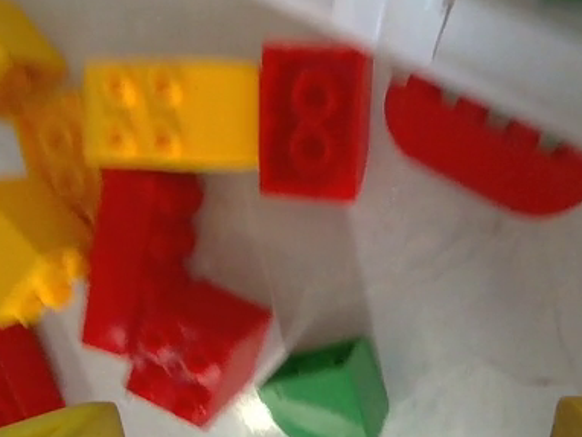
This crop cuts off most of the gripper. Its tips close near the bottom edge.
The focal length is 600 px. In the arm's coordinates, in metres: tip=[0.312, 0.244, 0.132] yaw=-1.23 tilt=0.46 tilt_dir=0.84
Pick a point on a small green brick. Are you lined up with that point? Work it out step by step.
Small green brick: pixel (331, 398)
Spot straight below the gripper: (412, 288)
Error right in the image ≈ -0.022 m
Error up in the image ≈ -0.029 m
Image right, in the arm's axes = (cos(yaw), sin(yaw)) = (cos(-1.23), sin(-1.23)) = (0.334, -0.942)
Image up, in the arm's axes = (-sin(yaw), cos(yaw)) = (0.942, 0.334)
Move = error right · image right + error up · image up = -0.022 · (0.334, -0.942) + (-0.029) · (0.942, 0.334) = (-0.035, 0.011) m
Target = tip + move = (0.312, 0.244) + (-0.035, 0.011) = (0.277, 0.255) m
Length of the move = √((-0.035)² + 0.011²) = 0.037 m
Lined up (within 0.02 m)? 0.037 ≥ 0.02, so no
